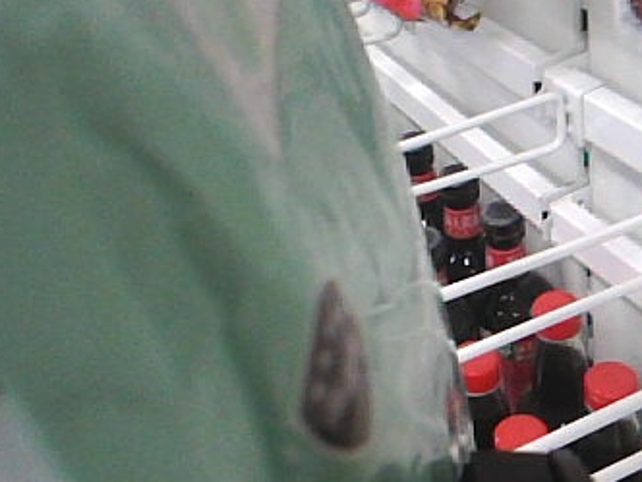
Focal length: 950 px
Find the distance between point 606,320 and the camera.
About 26.7 in.
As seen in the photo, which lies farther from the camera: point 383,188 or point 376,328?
Point 383,188.
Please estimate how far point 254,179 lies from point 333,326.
Around 0.5 in.
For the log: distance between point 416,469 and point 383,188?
Around 1.3 in.
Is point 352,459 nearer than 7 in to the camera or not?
yep
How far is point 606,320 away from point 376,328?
Just about 24.6 in.
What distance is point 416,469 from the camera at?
Approximately 3.5 in.
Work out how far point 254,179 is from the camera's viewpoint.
Point 254,179 sits about 2.8 in away.
